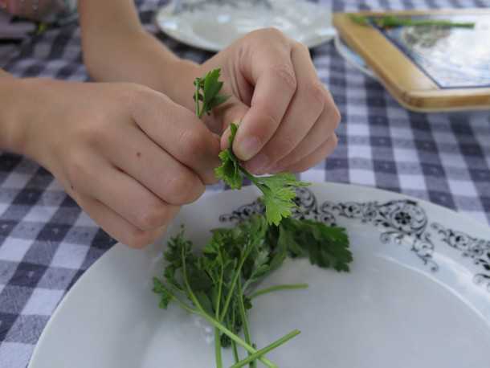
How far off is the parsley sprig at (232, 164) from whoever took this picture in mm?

roughly 321 mm

